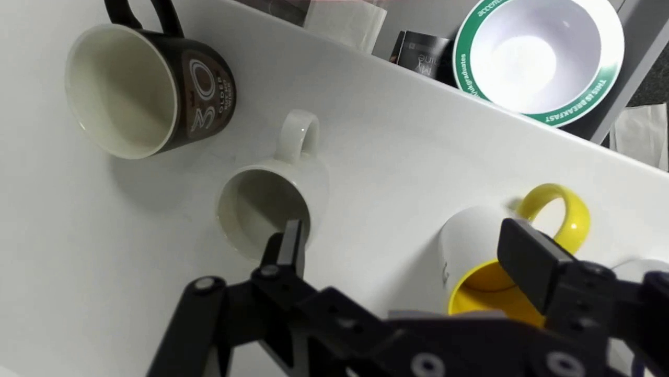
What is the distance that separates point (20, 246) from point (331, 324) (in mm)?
510

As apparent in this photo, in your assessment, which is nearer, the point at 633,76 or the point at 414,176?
the point at 414,176

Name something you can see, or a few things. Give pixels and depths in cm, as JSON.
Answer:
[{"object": "yellow-lined mug", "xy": [471, 241], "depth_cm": 24.9}, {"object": "dark mug", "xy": [196, 95], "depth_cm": 25.6}, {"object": "green-rimmed bowl", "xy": [539, 57], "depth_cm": 42.2}, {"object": "white mug", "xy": [261, 201], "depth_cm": 28.6}]

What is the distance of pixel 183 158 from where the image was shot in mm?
349

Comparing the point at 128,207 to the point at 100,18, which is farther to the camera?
the point at 128,207

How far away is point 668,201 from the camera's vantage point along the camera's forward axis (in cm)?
27.1

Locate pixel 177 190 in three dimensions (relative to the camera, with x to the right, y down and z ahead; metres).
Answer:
(-0.152, 0.003, 0.361)

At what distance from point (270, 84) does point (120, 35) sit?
0.372 ft

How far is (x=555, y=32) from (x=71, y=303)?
0.657 m

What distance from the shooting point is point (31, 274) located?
44.0cm

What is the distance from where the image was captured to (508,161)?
0.939 ft

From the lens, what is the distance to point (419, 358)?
71 mm

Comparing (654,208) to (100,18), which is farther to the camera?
(100,18)

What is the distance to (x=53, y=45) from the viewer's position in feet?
1.129

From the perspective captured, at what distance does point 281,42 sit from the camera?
0.975 feet

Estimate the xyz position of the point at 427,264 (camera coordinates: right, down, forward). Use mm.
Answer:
(89, 70, 326)

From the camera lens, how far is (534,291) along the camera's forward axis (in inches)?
5.21

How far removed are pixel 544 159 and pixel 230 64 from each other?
0.271m
